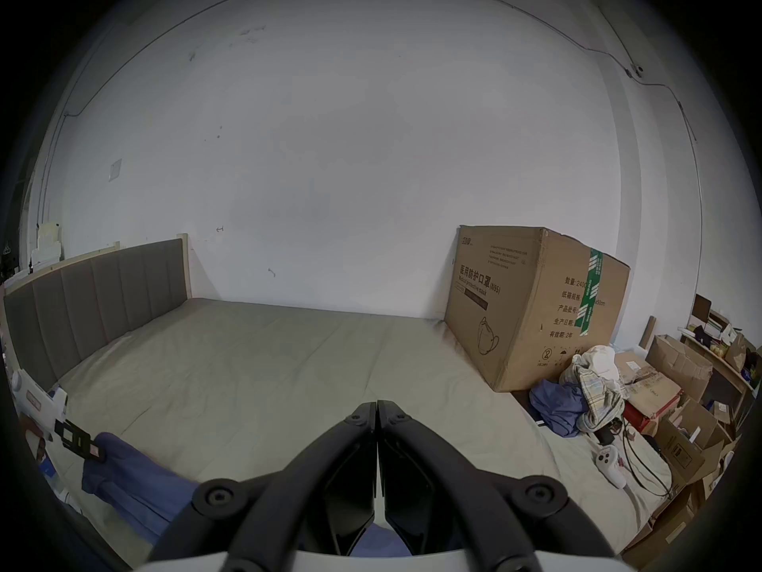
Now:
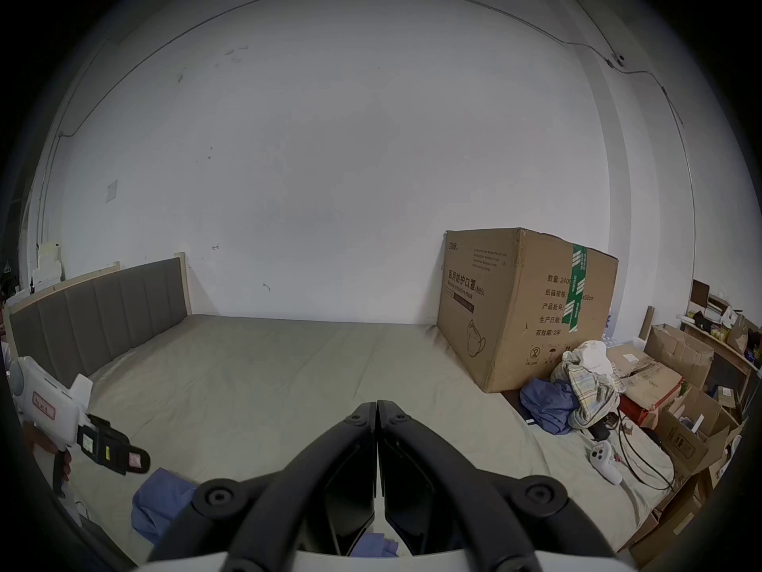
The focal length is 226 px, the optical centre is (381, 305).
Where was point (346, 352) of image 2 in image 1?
[354, 343]
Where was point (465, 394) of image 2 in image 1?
[476, 393]
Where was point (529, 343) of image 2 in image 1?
[543, 344]
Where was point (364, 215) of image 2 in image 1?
[377, 204]
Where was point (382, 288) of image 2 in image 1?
[392, 279]
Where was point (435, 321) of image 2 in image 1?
[442, 316]
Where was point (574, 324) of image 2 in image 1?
[585, 328]
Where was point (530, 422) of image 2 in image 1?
[540, 423]
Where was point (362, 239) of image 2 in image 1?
[374, 228]
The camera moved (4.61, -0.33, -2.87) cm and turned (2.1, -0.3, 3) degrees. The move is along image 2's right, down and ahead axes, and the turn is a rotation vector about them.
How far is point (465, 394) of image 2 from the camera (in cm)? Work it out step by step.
Match in image 1: (476, 393)
Lens distortion: too large to triangulate
Depth by eye ≈ 62.0 cm
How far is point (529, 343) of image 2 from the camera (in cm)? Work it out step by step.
Match in image 1: (543, 344)
Lens distortion: too large to triangulate
Depth by eye ≈ 58.4 cm
